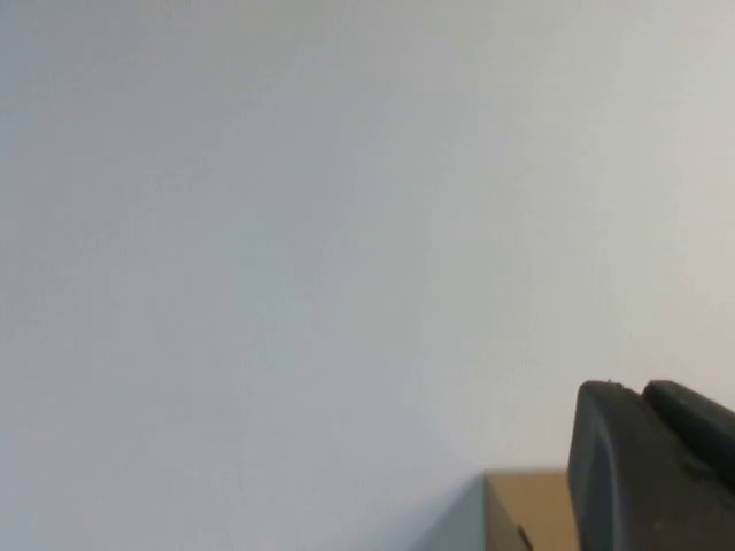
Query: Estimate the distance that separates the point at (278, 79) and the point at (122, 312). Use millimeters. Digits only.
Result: 179
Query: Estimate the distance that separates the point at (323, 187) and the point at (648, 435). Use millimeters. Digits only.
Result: 367
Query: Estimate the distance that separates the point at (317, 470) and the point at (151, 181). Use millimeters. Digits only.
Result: 217
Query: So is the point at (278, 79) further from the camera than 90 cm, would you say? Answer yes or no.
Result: no
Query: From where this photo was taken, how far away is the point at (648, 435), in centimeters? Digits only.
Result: 9.3
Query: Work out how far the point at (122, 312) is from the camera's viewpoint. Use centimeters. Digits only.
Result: 44.8
